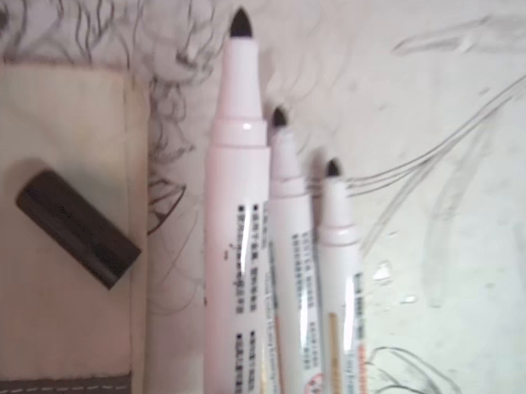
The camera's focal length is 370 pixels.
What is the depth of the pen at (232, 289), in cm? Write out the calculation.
Real span: about 1.3 cm
Edge pixels: (204, 289), (265, 290)
Apparent span = sqrt((265 - 204)^2 + (290 - 289)^2) = 61 px
Distance = focal length * real span / apparent span = 370 * 1.3 / 61 = 7.9 cm
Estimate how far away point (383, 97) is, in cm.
12.0
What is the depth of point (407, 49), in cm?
11.9
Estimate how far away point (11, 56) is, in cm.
10.8
